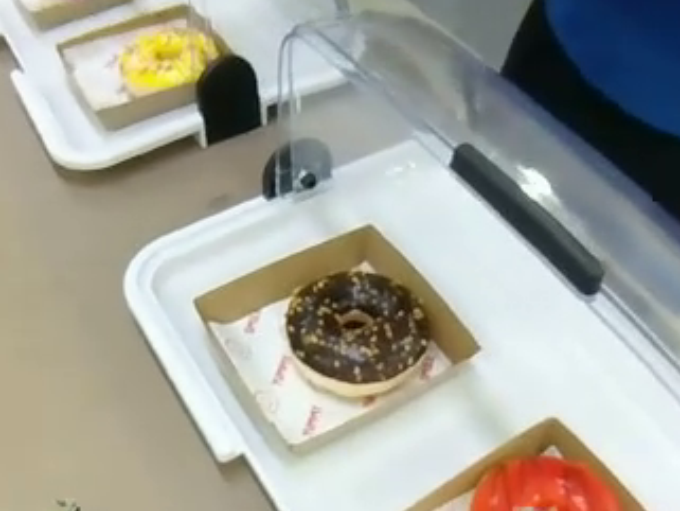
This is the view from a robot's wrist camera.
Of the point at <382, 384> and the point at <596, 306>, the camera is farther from the point at <382, 384>.
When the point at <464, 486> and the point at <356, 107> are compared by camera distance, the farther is the point at <356, 107>.
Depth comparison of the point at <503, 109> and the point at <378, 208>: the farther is the point at <378, 208>.
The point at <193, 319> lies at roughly 511 millimetres from the camera.
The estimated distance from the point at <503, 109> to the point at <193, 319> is 248 millimetres.
